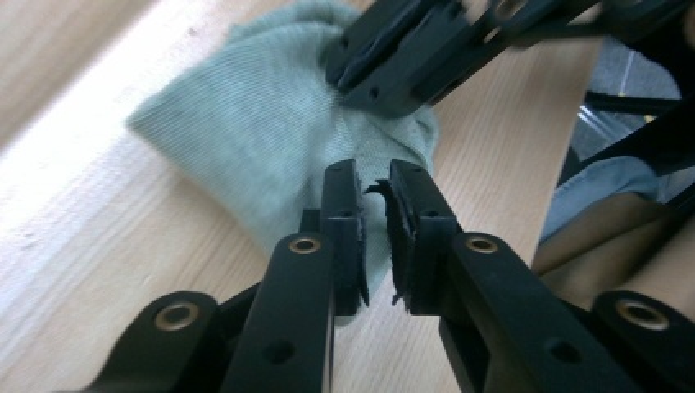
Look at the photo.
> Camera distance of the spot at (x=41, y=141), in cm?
About 10.2 centimeters.
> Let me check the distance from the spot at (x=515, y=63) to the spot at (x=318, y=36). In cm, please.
Roughly 11.9 centimeters.
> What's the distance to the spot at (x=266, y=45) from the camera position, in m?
It's 0.087 meters away.
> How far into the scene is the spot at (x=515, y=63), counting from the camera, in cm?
That's 17.1 centimeters.
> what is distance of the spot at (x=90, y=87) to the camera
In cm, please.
I'd estimate 11.0 centimeters.
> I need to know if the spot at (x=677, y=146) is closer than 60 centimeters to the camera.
Yes
